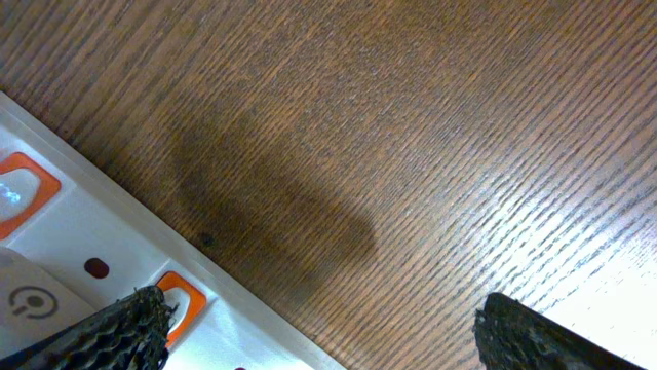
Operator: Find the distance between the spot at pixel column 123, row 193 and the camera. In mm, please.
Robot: 112 mm
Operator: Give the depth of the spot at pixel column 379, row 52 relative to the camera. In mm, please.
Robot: 119 mm
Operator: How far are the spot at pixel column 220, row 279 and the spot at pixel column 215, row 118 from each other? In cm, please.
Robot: 5.6 cm
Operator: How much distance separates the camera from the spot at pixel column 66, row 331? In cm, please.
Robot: 6.6 cm
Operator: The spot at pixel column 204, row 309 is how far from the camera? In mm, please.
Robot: 104 mm
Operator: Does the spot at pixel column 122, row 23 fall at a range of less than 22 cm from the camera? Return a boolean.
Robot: True
